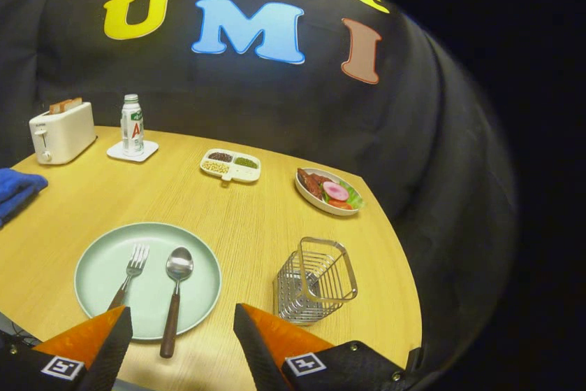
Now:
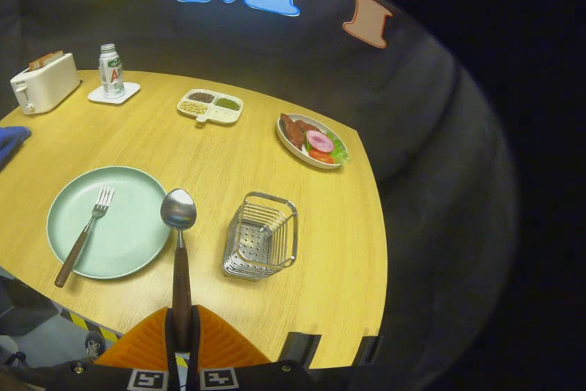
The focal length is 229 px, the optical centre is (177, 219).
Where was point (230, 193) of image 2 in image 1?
[267, 247]
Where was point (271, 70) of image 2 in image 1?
[280, 127]
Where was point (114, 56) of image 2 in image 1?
[137, 108]
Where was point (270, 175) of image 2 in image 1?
[299, 228]
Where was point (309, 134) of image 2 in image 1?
[325, 185]
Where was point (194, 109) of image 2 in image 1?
[217, 168]
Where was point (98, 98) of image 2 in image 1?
[118, 154]
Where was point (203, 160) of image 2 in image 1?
[235, 216]
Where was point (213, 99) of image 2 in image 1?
[231, 159]
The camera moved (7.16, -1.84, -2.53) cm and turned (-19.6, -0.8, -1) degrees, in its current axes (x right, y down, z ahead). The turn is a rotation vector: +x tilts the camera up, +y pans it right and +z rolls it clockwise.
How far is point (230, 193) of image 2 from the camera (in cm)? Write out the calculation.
In image 1: (267, 247)
Lens distortion: too large to triangulate
Estimated depth ≈ 40.3 cm
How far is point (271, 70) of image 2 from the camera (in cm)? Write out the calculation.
In image 1: (280, 127)
Lens distortion: too large to triangulate
Estimated depth ≈ 52.1 cm
